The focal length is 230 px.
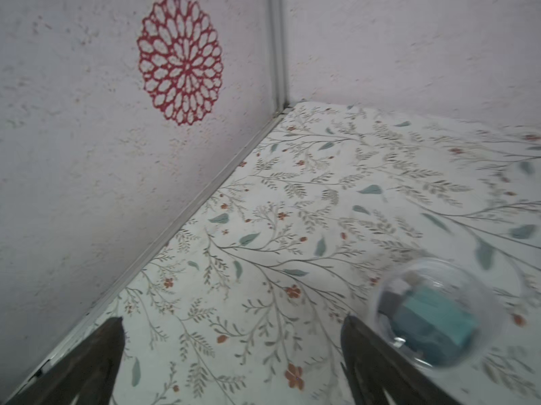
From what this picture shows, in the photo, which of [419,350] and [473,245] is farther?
[473,245]

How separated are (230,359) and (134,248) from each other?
0.816 ft

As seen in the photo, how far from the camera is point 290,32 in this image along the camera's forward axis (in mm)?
490

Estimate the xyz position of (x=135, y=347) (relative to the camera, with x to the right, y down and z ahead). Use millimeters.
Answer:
(-155, 156, 242)

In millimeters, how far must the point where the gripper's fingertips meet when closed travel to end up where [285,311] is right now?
173

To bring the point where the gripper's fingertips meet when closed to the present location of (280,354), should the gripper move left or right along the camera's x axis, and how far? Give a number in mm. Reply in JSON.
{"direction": "right", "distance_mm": 22}

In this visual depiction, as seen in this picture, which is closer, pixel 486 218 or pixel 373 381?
pixel 373 381

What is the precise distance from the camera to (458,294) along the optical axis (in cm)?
24.8

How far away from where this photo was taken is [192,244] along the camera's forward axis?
324 mm

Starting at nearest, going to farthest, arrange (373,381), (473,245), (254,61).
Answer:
(373,381), (473,245), (254,61)

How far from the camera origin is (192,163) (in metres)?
0.419

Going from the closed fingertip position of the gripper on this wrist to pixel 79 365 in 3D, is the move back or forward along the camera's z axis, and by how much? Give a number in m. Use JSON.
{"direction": "back", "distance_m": 0.034}

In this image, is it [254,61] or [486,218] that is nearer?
[486,218]

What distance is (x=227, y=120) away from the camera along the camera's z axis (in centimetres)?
46.4

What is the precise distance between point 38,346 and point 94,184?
9.26 inches

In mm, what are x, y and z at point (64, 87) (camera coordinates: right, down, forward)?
(-234, -123, 226)

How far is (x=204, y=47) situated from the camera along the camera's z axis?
36.6cm

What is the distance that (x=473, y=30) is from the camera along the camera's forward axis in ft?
1.224

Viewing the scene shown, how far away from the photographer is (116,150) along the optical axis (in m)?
0.296

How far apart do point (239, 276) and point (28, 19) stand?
336 mm

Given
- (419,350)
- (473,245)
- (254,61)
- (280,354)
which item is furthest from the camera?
(254,61)

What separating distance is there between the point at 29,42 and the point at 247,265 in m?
0.325

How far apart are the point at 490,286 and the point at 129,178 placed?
17.67 inches

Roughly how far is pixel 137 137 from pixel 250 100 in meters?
0.273

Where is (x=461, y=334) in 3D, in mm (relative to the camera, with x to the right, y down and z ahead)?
(147, 97, 202)

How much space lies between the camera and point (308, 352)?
22.9 centimetres

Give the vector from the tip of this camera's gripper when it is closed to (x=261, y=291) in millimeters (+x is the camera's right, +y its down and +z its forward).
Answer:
(1, 49, 176)
